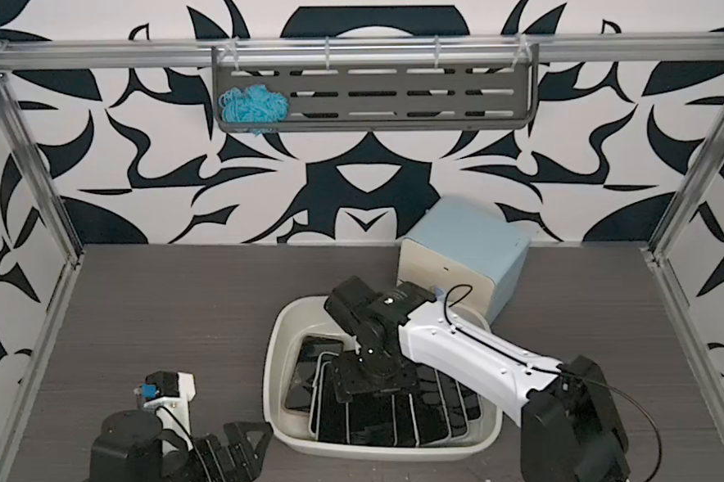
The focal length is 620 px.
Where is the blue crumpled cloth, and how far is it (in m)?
(255, 108), 0.922 m
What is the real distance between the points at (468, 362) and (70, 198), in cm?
87.3
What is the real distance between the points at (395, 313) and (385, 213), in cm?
53.9
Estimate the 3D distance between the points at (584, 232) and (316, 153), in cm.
56.8
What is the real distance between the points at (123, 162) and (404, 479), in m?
0.732
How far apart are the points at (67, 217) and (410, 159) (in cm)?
66.6
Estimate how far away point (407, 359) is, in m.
0.715
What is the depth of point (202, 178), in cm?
114.1
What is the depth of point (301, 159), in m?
1.124
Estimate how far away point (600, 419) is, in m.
0.590
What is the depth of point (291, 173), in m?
1.135
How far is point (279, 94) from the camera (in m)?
0.927
